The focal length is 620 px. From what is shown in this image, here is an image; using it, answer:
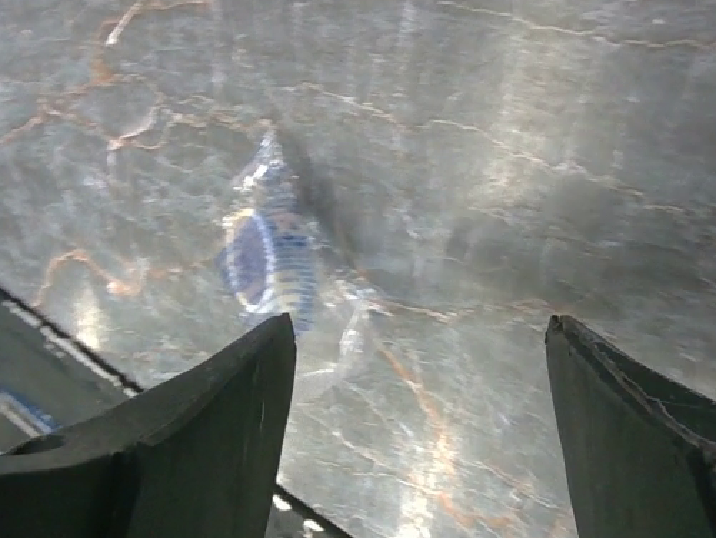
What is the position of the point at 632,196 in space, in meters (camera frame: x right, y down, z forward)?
(0.066, -0.017, 0.142)

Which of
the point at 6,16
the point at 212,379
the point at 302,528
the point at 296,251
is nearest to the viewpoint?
the point at 212,379

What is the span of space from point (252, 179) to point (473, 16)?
0.097 meters

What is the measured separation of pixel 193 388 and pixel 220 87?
138mm

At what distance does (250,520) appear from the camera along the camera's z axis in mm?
114

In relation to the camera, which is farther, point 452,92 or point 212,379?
point 452,92

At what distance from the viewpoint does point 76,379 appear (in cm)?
32.9

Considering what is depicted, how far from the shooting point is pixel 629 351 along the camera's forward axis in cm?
15.3

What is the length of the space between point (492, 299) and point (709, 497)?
112mm

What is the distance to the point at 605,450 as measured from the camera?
9.8 cm

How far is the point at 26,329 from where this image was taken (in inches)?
13.54

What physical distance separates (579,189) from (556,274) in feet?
0.077

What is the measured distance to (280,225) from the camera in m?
0.194

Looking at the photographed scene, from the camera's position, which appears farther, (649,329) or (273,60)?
(273,60)

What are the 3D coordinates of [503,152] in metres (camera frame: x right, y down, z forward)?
(0.038, -0.031, 0.158)

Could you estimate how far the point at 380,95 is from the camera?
0.176 meters

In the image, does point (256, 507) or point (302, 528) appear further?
point (302, 528)

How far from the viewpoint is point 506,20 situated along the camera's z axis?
148 mm

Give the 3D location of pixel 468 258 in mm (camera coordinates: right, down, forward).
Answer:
(32, -3, 174)

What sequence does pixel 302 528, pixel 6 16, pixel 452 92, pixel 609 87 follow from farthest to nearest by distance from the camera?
pixel 6 16 > pixel 302 528 > pixel 452 92 > pixel 609 87

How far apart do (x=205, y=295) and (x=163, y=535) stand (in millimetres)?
175

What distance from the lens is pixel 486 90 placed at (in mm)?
156

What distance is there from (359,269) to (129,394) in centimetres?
16.1
